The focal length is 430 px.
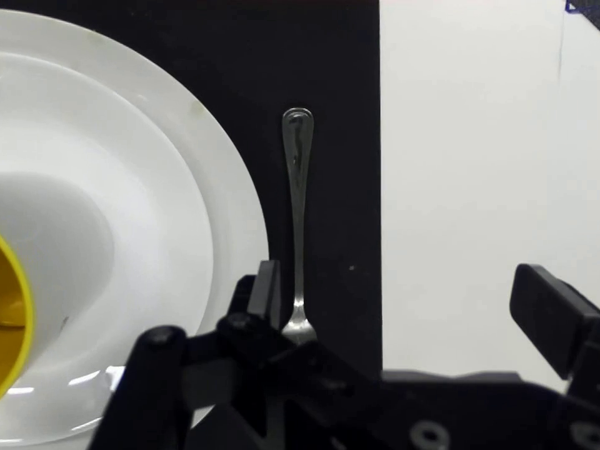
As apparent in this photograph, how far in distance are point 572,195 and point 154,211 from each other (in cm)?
26.5

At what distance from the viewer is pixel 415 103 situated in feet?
0.833

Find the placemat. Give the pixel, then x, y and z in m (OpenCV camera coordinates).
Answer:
[345,187], at (0.028, -0.023, 0.256)

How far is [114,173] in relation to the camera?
0.221 m

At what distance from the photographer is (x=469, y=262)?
0.279m

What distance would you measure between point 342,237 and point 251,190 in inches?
2.65

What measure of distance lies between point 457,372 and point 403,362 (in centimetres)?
4.1

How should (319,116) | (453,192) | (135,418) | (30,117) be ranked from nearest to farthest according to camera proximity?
(135,418), (30,117), (319,116), (453,192)

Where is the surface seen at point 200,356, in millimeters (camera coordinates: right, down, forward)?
(-24, 32, 106)

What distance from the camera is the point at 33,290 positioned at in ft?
0.439

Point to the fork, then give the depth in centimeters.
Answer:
[298, 187], 25.2 centimeters

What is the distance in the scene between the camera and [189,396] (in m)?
0.104

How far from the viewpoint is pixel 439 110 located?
0.843 feet

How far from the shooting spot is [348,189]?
0.843 ft

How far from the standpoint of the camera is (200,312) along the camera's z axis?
8.91 inches

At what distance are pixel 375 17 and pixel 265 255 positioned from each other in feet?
0.486

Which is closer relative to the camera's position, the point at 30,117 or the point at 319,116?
the point at 30,117

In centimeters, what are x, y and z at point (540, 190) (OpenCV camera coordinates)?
(15.8, -2.2, 27.8)
